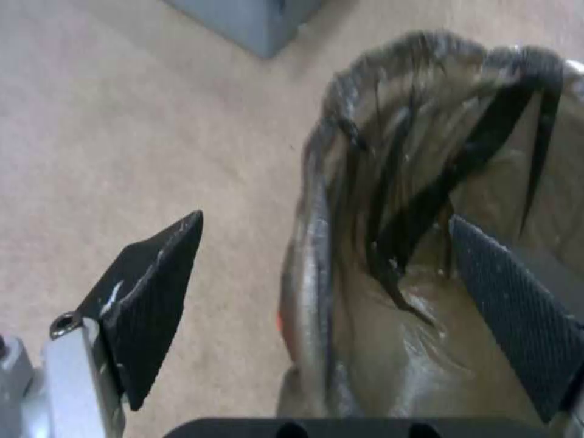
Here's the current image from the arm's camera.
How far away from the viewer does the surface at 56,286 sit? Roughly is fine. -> Around 36 cm.
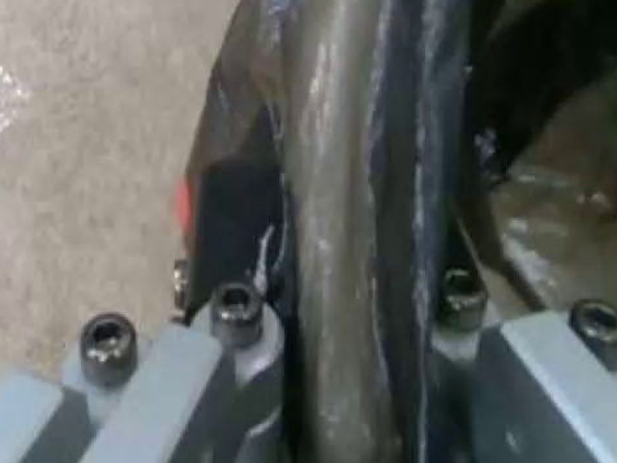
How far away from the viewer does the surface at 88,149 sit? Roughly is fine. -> Around 32 cm.
